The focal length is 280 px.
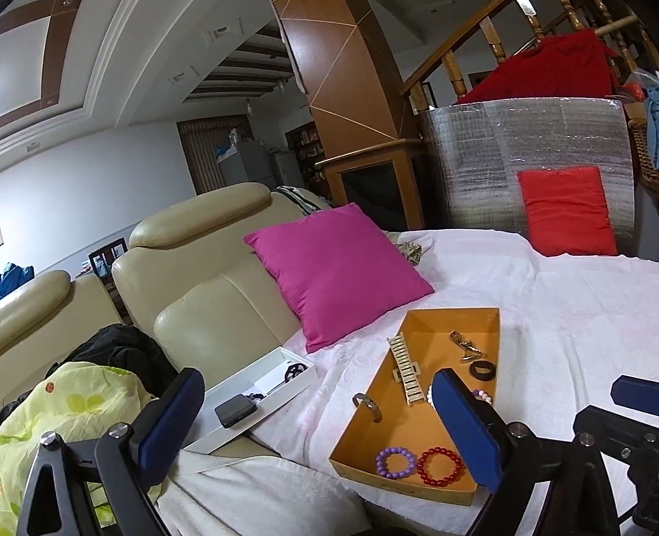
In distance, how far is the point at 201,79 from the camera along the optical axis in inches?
115.00

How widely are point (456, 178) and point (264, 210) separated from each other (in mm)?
864

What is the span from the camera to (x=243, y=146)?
416.4 cm

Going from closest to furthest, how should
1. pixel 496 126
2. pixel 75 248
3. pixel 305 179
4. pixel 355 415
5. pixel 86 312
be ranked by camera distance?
pixel 355 415, pixel 86 312, pixel 496 126, pixel 75 248, pixel 305 179

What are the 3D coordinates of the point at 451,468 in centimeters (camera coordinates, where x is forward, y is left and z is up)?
(28.3, -16.9, -26.4)

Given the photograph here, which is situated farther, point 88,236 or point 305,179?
point 305,179

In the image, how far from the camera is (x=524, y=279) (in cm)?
65.6

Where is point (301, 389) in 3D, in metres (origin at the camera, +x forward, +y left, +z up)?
(0.533, 0.055, -0.246)

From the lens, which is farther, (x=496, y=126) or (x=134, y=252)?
(x=496, y=126)

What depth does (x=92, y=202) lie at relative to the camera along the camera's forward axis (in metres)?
2.764

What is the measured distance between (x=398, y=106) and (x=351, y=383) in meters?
1.158

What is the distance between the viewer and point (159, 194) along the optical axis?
3600 mm

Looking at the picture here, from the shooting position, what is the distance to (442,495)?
229 millimetres

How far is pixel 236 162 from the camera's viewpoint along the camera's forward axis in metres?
4.216

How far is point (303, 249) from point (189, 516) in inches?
24.93

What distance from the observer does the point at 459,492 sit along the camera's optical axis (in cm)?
21.2

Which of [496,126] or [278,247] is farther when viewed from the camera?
[496,126]

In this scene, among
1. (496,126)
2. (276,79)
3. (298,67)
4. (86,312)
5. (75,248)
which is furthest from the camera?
(276,79)

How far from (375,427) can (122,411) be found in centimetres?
39.2

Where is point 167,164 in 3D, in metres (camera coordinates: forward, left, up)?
(3.680, 2.492, 1.666)

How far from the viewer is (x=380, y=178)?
1172 millimetres

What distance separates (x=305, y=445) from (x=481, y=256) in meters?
0.717

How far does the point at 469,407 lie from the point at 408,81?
1.443 m
